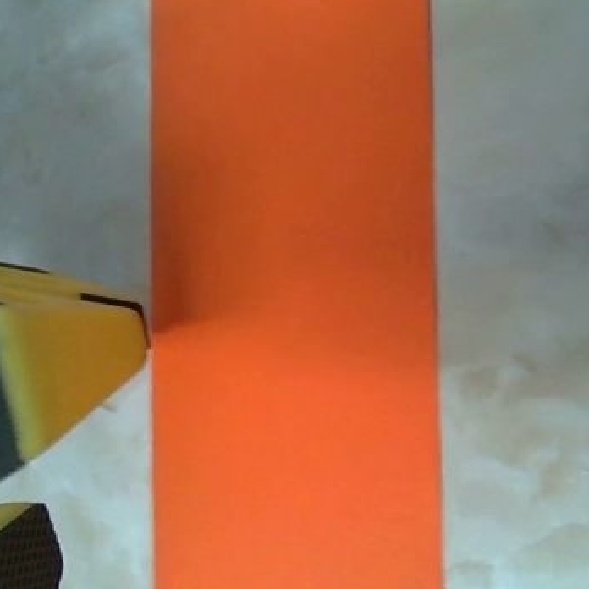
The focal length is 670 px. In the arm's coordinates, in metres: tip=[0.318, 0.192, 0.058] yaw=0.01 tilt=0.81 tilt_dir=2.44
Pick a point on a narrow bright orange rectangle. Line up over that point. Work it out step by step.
Narrow bright orange rectangle: at (293, 312)
Spot straight below the gripper: (525, 472)
Error right in the image ~ -0.062 m
Error up in the image ~ 0.032 m
Image right, in the arm's axes = (cos(yaw), sin(yaw)) = (cos(0.01), sin(0.01)) = (1.000, 0.010)
Image up, in the arm's axes = (-sin(yaw), cos(yaw)) = (-0.010, 1.000)
Move = error right * image right + error up * image up = -0.062 * (1.000, 0.010) + 0.032 * (-0.010, 1.000) = (-0.062, 0.031) m
Target = tip + move = (0.318, 0.192) + (-0.062, 0.031) = (0.256, 0.223) m
Length of the move = sqrt((-0.062)**2 + 0.031**2) = 0.069 m
Lined up before the move (within 0.02 m)? 0.069 >= 0.02, so no
